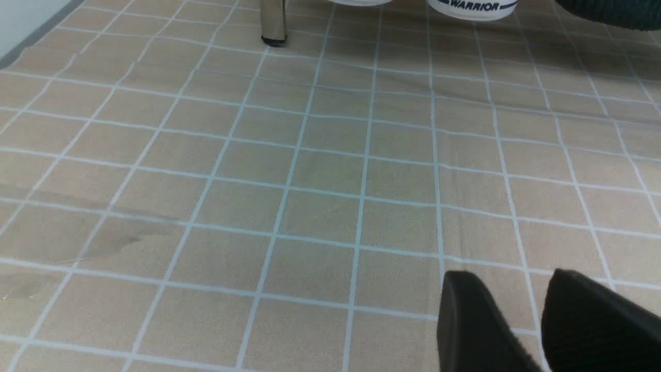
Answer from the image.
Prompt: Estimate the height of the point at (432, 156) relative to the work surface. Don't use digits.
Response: zero millimetres

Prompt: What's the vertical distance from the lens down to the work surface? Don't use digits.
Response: two hundred three millimetres

